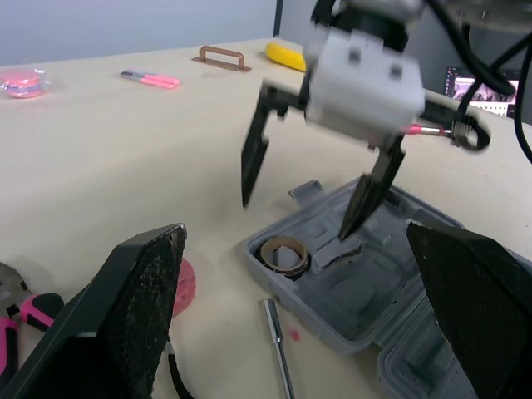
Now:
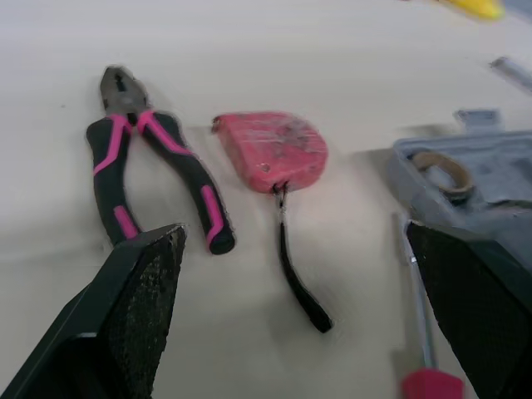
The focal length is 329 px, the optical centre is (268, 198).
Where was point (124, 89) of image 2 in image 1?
[0, 283]
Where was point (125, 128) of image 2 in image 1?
[10, 326]
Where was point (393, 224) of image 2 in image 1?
[260, 311]
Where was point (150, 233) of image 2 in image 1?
on the gripper
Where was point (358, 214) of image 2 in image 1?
[231, 315]
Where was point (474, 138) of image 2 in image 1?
[308, 207]
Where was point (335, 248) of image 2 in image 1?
[217, 356]
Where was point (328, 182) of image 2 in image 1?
[203, 295]
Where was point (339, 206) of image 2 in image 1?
[215, 314]
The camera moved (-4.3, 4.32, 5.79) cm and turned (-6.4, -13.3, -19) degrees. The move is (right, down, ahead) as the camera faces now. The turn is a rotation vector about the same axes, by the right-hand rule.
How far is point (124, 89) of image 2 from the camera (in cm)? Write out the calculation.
Same point in image 1: (0, 283)
Lens distortion: small
Corrected for the turn = (0, 283) rotated by (6.4, 13.3, 19) degrees = (104, 170)
Shift in y = 170 − 89 = 81 px
Pixels from centre = 170 − 198 = -28 px
Depth = (focal length × move down − pixels from centre × move ahead) ÷ shift = (329 × 4.32 − (-28) × 5.79) ÷ 81 = (1421.28 − (-162.12)) ÷ 81 = 1583.4 ÷ 81 = 19.5 cm
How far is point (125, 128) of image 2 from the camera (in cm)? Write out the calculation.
Same point in image 1: (10, 326)
Lens distortion: small
Corrected for the turn = (10, 326) rotated by (6.4, 13.3, 19) degrees = (102, 207)
Shift in y = 207 − 128 = 79 px
Pixels from centre = 207 − 198 = 9 px
Depth = (focal length × move down − pixels from centre × move ahead) ÷ shift = (329 × 4.32 − 9 × 5.79) ÷ 79 = (1421.28 − 52.11) ÷ 79 = 1369.17 ÷ 79 = 17.3 cm
